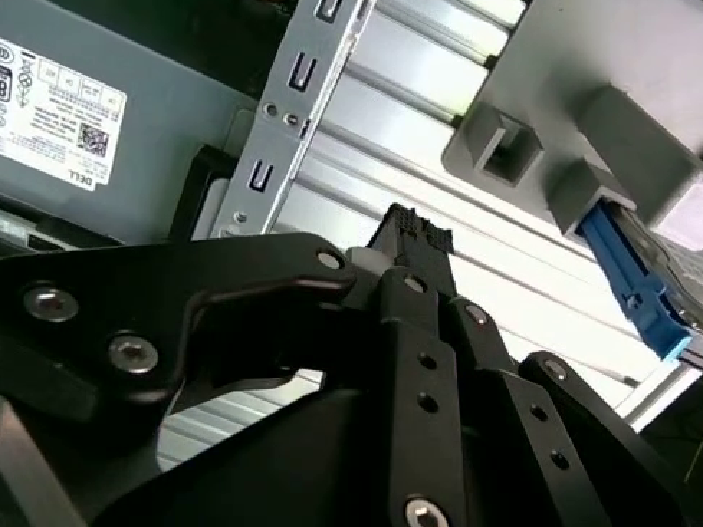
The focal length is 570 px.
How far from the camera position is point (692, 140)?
1.096 feet

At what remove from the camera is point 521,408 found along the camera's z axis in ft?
0.30

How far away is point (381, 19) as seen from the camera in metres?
0.33

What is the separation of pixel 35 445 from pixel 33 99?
0.569 feet

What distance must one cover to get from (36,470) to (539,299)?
387 mm

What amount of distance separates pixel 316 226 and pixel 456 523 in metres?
0.34

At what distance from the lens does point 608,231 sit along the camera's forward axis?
1.001ft

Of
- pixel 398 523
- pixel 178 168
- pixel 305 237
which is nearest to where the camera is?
pixel 398 523

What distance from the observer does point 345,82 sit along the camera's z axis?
0.35 metres

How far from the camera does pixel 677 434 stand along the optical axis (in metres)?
1.55

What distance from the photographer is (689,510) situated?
8.7 cm

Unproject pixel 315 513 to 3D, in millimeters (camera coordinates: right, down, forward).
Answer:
(-4, 30, 67)

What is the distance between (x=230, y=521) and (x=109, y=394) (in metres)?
0.02

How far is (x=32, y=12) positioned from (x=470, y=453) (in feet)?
0.63

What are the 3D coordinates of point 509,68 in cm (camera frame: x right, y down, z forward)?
(9.2, -11.3, 32.8)

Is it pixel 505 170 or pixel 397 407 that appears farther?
pixel 505 170

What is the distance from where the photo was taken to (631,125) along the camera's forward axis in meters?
0.28

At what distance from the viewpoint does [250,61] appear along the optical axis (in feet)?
0.75

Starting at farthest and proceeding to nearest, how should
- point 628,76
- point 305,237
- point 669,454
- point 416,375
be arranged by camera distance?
point 669,454, point 628,76, point 305,237, point 416,375

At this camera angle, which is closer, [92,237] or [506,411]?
[506,411]

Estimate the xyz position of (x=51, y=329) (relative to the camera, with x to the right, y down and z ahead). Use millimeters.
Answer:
(-36, 8, 70)

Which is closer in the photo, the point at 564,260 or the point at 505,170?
the point at 505,170

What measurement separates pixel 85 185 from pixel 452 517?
199 mm
